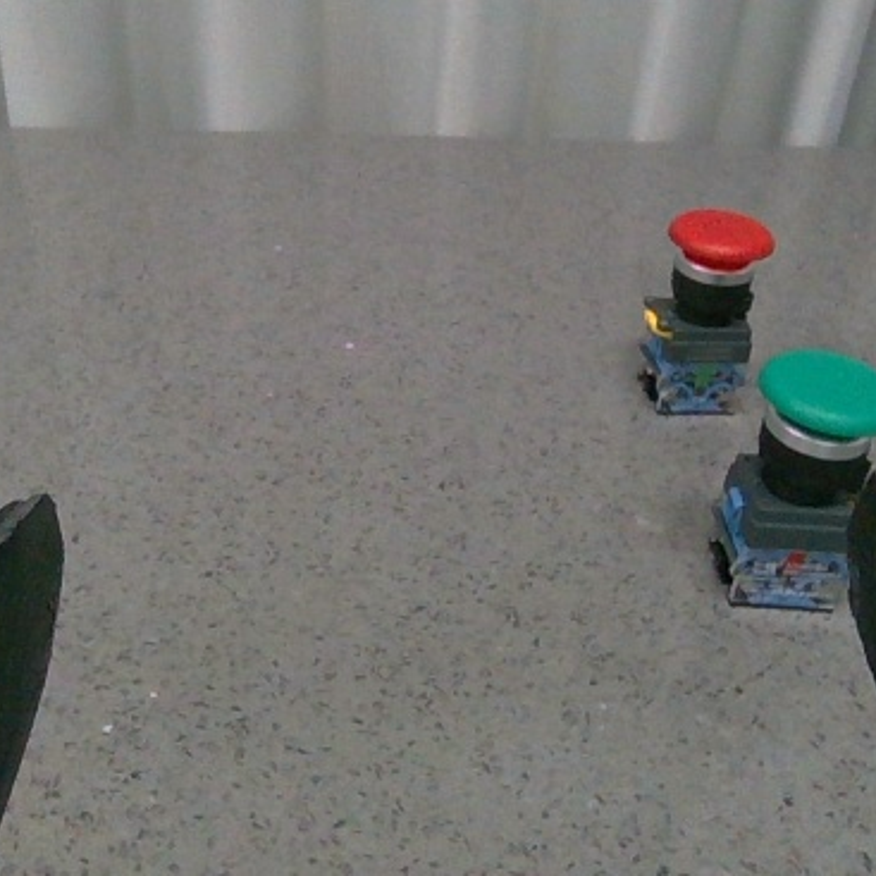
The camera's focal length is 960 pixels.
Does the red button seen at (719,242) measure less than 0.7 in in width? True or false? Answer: False
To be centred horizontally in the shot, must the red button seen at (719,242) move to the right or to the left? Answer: left
